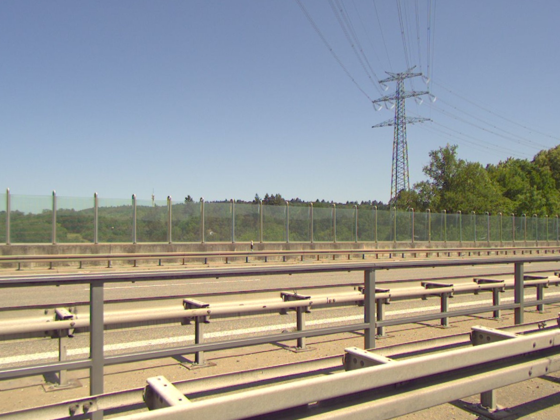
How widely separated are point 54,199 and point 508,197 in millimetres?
69331

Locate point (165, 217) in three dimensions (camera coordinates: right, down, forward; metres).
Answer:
(-6.36, 0.41, 24.88)

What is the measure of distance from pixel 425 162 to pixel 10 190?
6940 centimetres

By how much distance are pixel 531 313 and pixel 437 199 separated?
235 feet

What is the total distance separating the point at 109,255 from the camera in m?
21.5

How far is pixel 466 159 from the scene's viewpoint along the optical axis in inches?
2932

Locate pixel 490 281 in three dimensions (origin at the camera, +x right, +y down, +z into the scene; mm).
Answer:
(3306, 1090, 7611)

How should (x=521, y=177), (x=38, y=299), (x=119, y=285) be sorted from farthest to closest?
1. (x=521, y=177)
2. (x=119, y=285)
3. (x=38, y=299)

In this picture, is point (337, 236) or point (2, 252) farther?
point (337, 236)

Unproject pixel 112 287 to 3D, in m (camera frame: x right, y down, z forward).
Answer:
(-4.56, 2.02, 12.06)

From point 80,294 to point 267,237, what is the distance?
1844 cm

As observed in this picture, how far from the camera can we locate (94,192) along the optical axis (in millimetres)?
22374

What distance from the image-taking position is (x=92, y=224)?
73.5ft

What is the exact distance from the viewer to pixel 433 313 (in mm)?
7696

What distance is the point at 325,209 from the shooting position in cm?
3174

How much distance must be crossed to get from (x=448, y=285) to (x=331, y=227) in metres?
24.9

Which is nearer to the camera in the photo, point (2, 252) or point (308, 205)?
point (2, 252)

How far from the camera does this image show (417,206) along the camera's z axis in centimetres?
7667

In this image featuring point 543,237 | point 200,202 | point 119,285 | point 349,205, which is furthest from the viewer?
point 543,237

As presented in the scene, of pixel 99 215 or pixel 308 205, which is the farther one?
pixel 308 205

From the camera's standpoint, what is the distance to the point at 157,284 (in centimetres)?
1291

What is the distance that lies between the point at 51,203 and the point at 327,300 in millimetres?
19040

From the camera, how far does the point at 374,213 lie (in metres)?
34.3
